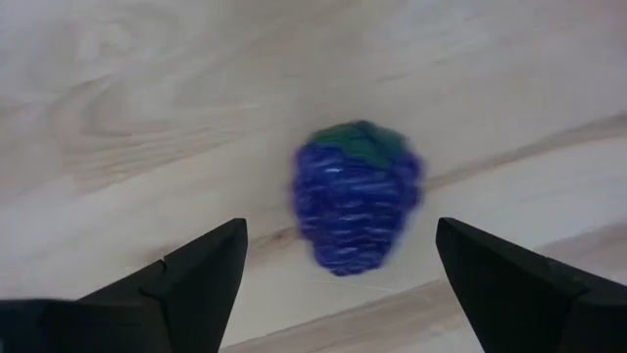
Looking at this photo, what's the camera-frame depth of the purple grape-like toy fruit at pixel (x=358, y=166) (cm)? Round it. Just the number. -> 10
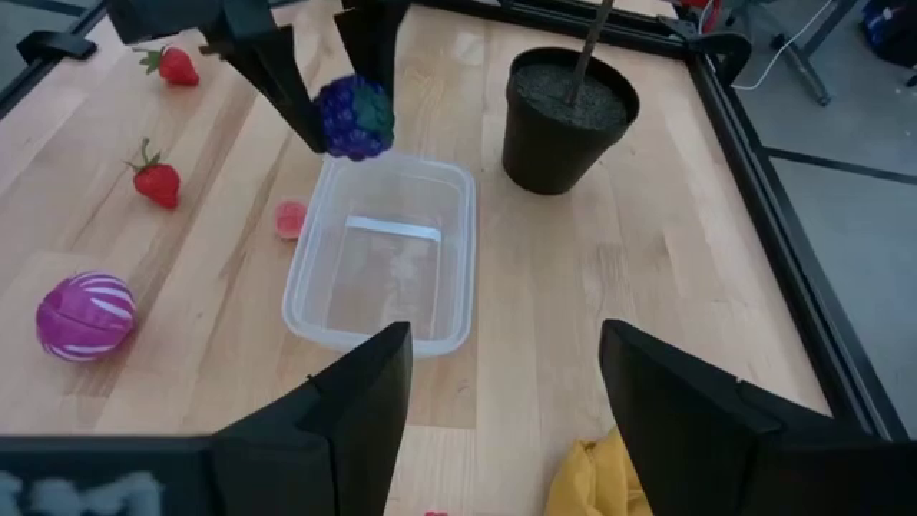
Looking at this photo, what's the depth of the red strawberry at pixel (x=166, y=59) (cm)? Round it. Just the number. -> 44
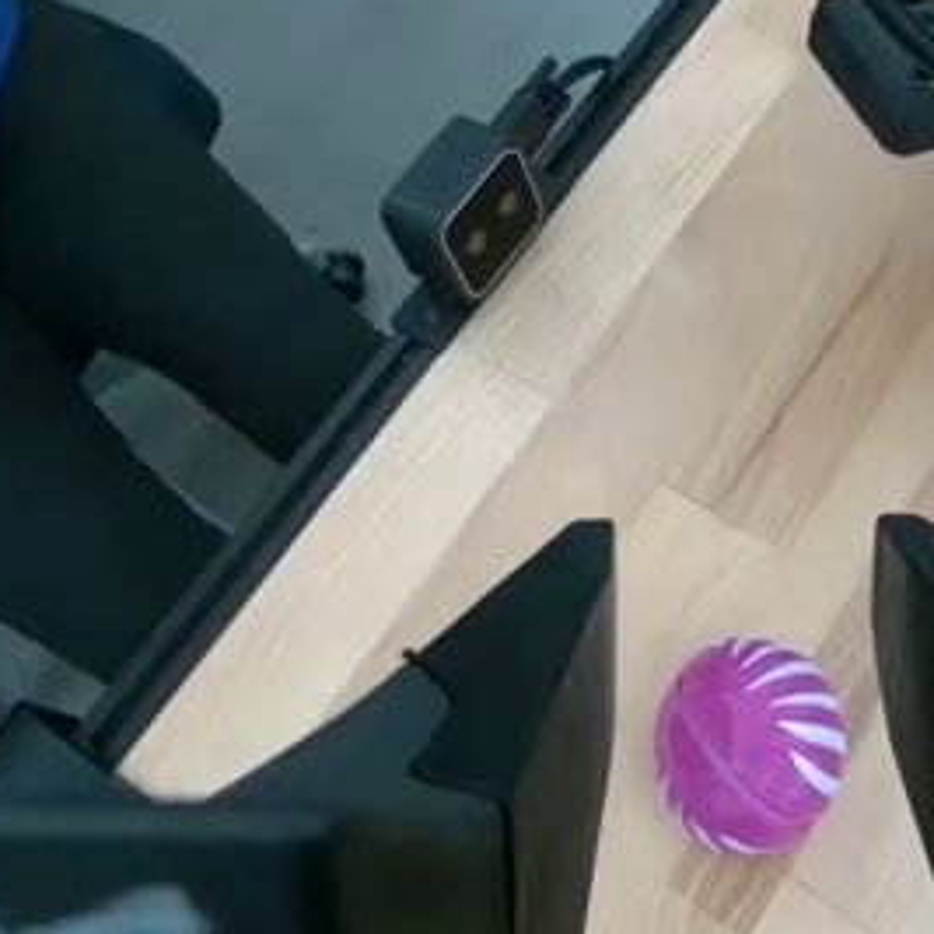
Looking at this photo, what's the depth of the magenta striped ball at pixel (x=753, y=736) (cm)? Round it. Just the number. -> 29
